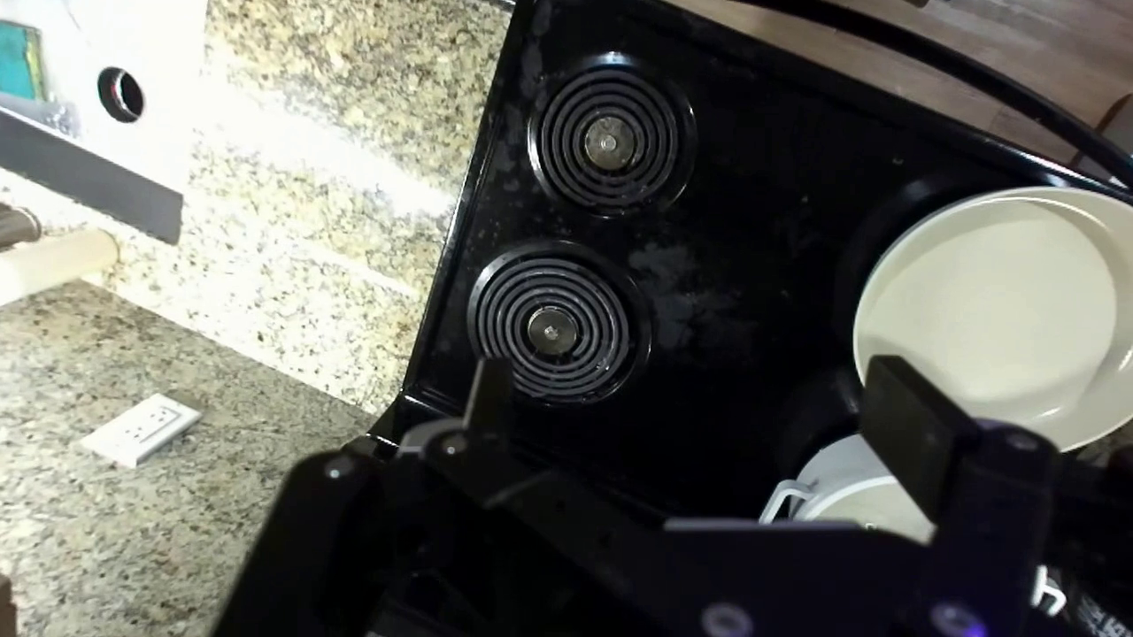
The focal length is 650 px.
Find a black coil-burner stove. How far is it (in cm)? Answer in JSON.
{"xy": [702, 178], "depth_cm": 69.8}
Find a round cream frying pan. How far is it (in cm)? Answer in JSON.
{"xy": [997, 302], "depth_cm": 66.6}
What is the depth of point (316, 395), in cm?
91.4
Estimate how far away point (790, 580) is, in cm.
8.6
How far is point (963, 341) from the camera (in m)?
0.688
